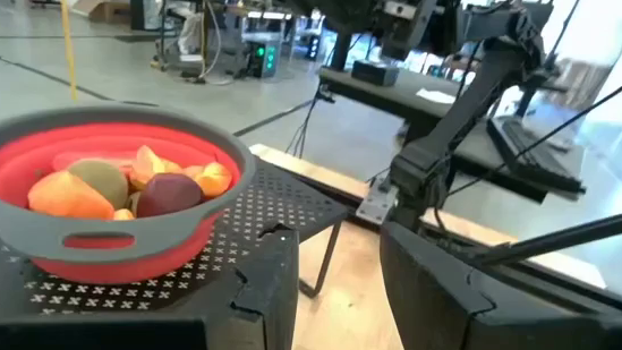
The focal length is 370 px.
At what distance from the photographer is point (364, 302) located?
49.5 centimetres

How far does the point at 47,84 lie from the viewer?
326.1cm

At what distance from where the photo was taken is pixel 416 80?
4.083 feet

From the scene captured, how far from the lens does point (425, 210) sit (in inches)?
24.66

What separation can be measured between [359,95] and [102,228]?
0.986m

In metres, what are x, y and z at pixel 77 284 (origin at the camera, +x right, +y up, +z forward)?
(-0.165, -0.078, 0.254)

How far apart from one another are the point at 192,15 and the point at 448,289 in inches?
198.93

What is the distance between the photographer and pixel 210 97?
3.881 m

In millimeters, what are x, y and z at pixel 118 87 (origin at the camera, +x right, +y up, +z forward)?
(-1922, 870, 3588)

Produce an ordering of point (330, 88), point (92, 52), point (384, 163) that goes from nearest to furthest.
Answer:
point (330, 88) < point (384, 163) < point (92, 52)

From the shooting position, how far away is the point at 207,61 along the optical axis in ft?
15.468

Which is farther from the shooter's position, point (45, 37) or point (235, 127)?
point (45, 37)

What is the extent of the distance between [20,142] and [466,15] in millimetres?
477

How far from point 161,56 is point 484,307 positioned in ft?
16.714

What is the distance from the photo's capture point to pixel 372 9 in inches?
12.31

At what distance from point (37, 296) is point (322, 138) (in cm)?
326.0

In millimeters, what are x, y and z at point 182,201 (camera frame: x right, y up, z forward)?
(-85, -17, 242)

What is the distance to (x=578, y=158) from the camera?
1091 mm

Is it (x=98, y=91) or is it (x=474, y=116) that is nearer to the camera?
(x=474, y=116)

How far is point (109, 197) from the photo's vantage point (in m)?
0.247

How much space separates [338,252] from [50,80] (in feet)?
12.689

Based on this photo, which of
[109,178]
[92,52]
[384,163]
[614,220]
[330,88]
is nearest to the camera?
[109,178]

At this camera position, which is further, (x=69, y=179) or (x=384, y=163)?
(x=384, y=163)
